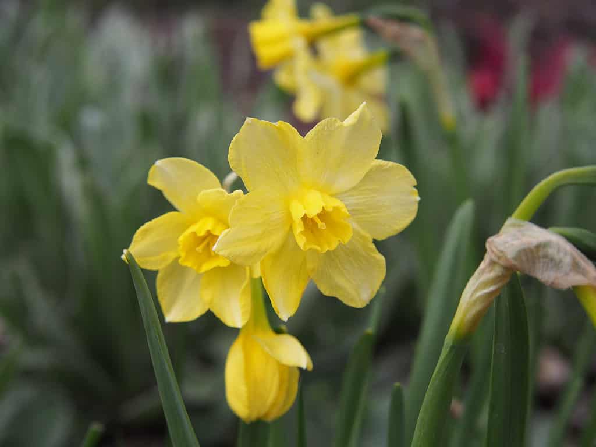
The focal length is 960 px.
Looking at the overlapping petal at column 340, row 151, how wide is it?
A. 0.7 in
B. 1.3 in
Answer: A
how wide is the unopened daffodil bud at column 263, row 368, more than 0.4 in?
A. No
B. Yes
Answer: B
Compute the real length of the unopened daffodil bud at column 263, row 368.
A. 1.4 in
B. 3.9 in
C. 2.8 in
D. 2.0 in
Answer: A
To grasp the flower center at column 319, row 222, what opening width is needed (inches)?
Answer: 0.6 in
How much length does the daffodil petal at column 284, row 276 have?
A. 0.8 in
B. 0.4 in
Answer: A
